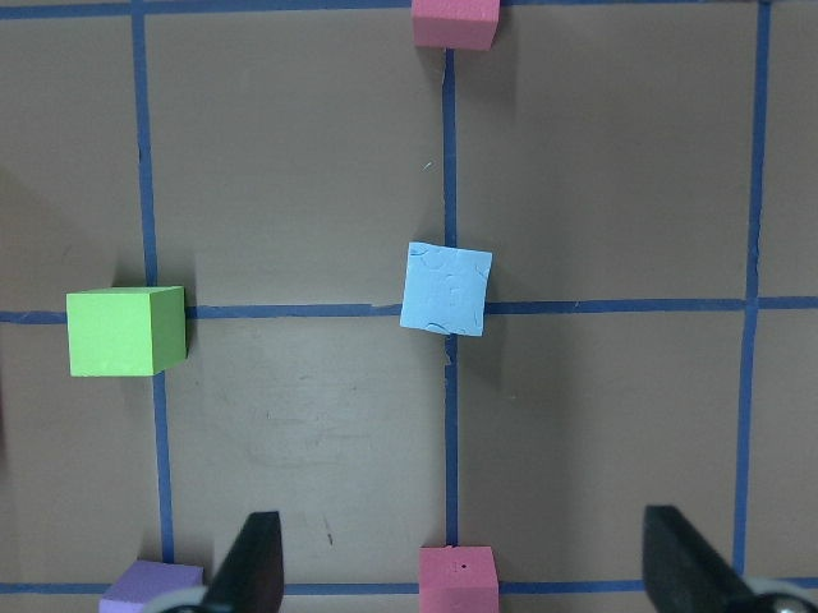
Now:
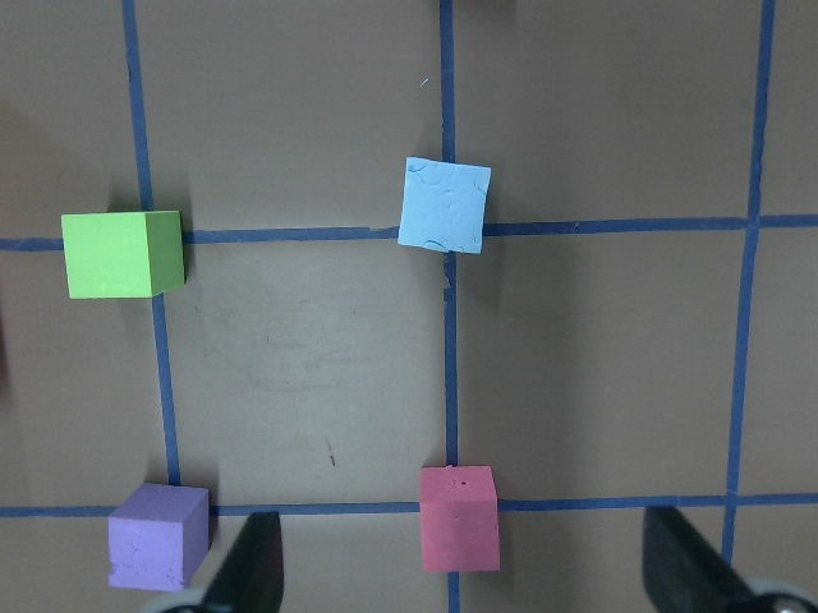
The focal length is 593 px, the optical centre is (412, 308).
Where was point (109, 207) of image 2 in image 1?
[114, 281]
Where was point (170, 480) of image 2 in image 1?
[164, 558]
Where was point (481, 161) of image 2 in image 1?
[482, 244]
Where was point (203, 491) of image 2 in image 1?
[197, 569]
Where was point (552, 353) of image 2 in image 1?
[554, 431]
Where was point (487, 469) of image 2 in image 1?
[488, 550]
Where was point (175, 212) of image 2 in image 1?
[179, 288]
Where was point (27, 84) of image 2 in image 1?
[39, 163]
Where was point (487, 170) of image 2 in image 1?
[488, 255]
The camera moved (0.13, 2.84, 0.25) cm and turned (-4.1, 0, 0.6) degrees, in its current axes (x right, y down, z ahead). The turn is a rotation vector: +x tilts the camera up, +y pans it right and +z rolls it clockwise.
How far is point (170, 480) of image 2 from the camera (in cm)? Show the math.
Match in image 1: (164, 558)
Lens distortion: small
With the camera's turn undone = (164, 558) rotated by (4.1, 0, -0.6) degrees = (173, 512)
Shift in y = 512 - 480 = 32 px
Pixels from centre = 512 - 308 = 204 px
Depth = (focal length · move down - pixels from centre · move ahead) / shift = (593 · 2.84 - 204 · 0.25) / 32 = (1684.12 - 51) / 32 = 1633.12 / 32 = 51.0 cm
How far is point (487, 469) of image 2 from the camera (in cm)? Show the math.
Match in image 1: (488, 550)
Lens distortion: small
With the camera's turn undone = (488, 550) rotated by (4.1, 0, -0.6) degrees = (488, 501)
Shift in y = 501 - 469 = 32 px
Pixels from centre = 501 - 308 = 193 px
Depth = (focal length · move down - pixels from centre · move ahead) / shift = (593 · 2.84 - 193 · 0.25) / 32 = (1684.12 - 48.25) / 32 = 1635.87 / 32 = 51.1 cm
